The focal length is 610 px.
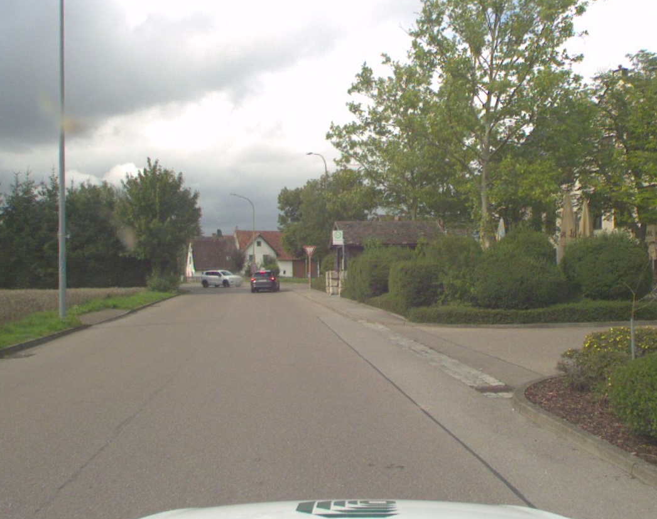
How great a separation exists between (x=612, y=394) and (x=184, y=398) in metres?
4.89

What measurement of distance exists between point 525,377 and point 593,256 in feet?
27.4

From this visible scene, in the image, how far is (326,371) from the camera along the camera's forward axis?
368 inches

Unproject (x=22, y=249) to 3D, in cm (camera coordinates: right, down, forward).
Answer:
(-2196, -69, 4418)

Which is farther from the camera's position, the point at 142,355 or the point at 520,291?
the point at 520,291

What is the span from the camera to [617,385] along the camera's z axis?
4.82m

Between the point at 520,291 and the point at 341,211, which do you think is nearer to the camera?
the point at 520,291

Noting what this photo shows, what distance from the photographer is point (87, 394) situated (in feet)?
26.0

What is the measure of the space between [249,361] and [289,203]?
50.5 meters

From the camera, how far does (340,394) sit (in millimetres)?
7535

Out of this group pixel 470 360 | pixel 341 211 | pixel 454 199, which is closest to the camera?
pixel 470 360

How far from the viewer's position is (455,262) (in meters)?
16.0

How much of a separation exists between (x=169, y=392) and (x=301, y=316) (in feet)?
40.8

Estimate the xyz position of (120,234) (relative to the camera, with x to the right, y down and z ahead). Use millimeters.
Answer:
(-14678, -1770, 43508)

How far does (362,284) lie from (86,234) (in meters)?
30.1

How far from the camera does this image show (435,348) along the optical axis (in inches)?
454

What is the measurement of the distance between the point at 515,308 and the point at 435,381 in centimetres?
776

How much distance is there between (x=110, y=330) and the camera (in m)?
17.5

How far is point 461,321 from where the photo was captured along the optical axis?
15441 mm

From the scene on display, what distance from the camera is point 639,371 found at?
471 centimetres

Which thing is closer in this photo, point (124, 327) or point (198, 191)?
point (124, 327)

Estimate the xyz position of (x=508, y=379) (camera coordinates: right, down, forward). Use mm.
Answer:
(2465, 1620, 8244)

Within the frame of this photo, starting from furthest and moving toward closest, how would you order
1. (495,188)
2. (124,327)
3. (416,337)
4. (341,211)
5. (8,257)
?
1. (8,257)
2. (341,211)
3. (495,188)
4. (124,327)
5. (416,337)
